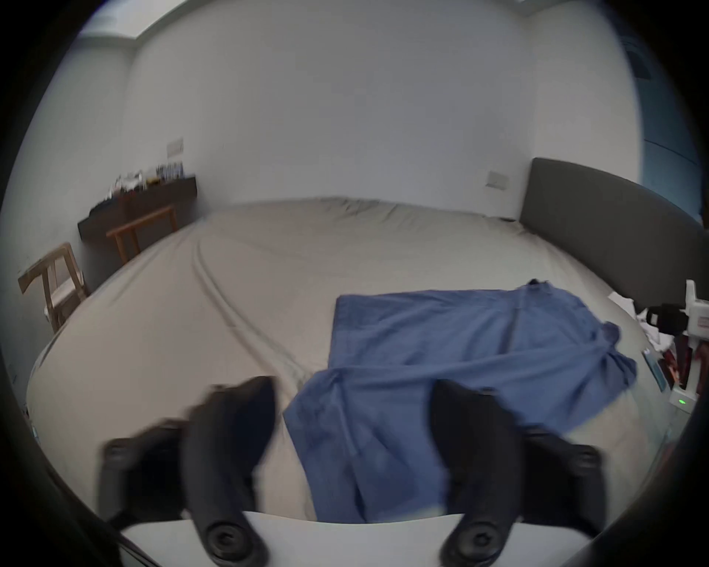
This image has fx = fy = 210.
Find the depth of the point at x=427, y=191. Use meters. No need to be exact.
1.13 meters
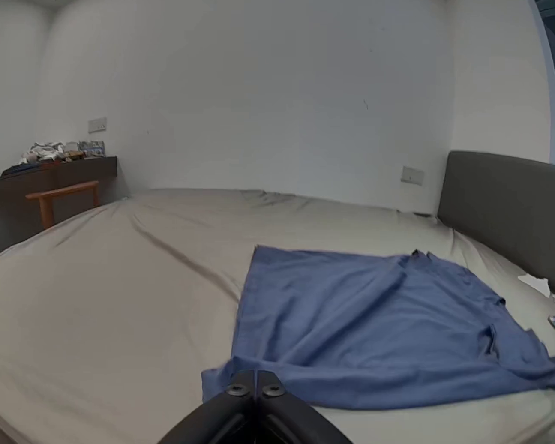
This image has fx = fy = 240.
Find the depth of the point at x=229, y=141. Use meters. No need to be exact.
1.45 meters
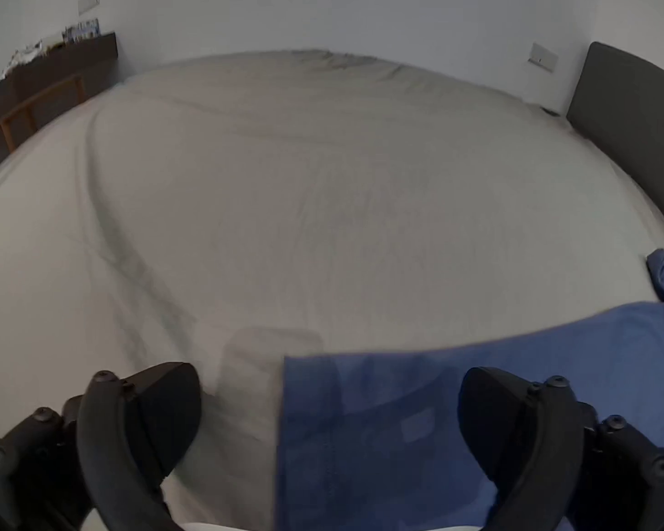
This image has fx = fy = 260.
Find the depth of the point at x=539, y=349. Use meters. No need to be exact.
0.12 meters
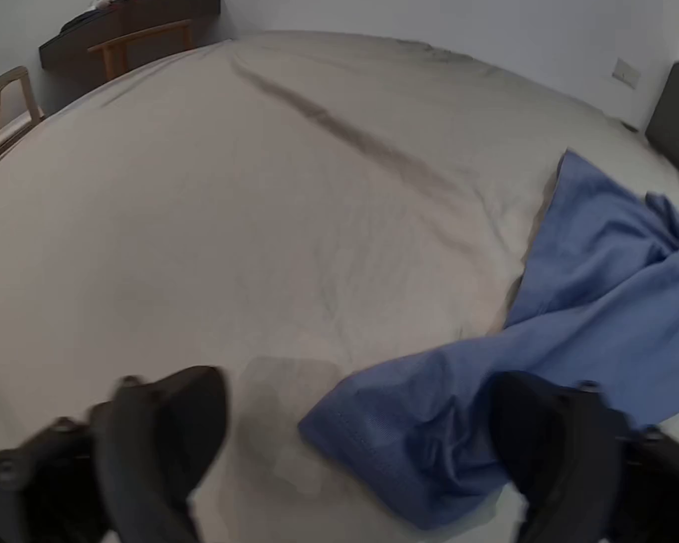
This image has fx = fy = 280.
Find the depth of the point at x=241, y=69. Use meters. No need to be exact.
0.43 meters
